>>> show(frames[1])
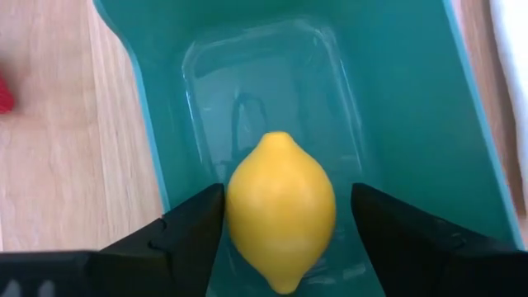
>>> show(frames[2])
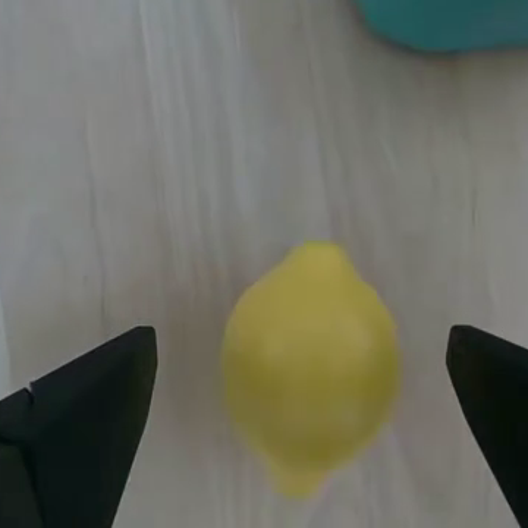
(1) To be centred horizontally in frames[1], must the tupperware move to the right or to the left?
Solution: left
